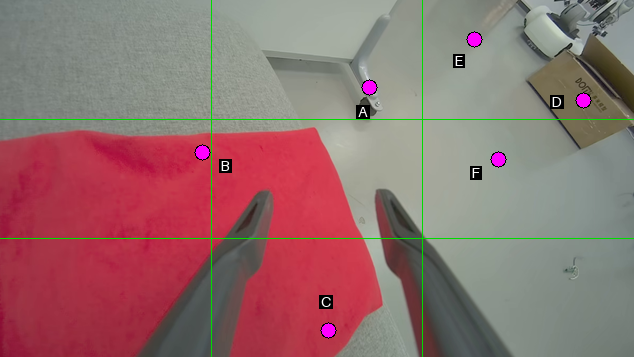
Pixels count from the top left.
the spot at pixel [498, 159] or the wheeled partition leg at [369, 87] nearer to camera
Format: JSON {"estimate": "wheeled partition leg at [369, 87]"}
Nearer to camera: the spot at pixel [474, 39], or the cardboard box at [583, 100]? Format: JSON {"estimate": "cardboard box at [583, 100]"}
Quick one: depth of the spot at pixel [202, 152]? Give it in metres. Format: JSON {"estimate_m": 0.153}
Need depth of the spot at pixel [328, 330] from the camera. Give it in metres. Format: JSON {"estimate_m": 0.155}
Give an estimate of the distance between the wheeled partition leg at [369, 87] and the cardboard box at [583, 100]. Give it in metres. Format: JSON {"estimate_m": 1.402}
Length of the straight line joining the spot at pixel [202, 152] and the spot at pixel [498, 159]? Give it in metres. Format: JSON {"estimate_m": 1.238}
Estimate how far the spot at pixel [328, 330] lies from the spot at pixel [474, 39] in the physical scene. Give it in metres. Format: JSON {"estimate_m": 1.987}
